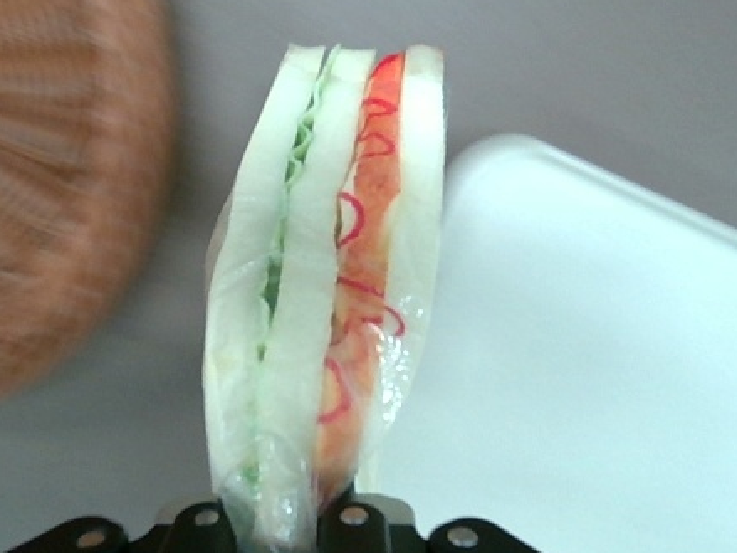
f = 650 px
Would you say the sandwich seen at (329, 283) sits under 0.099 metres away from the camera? No.
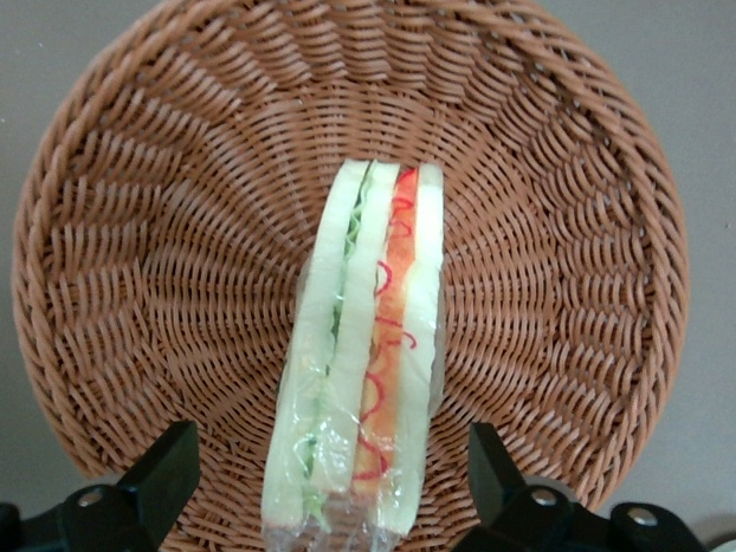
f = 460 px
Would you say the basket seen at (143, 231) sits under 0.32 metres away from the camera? Yes.
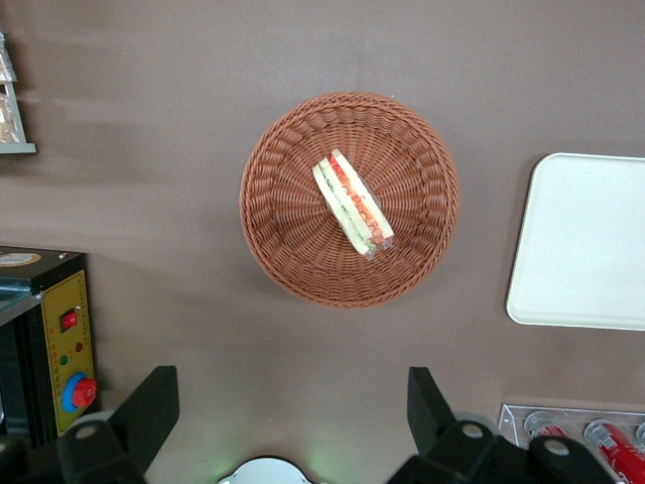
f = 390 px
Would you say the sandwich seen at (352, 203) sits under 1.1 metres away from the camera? Yes.
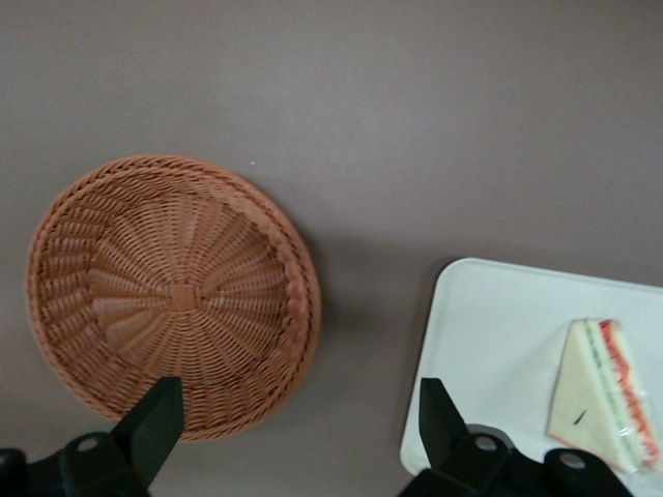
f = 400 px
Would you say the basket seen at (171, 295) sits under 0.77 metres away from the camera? Yes.
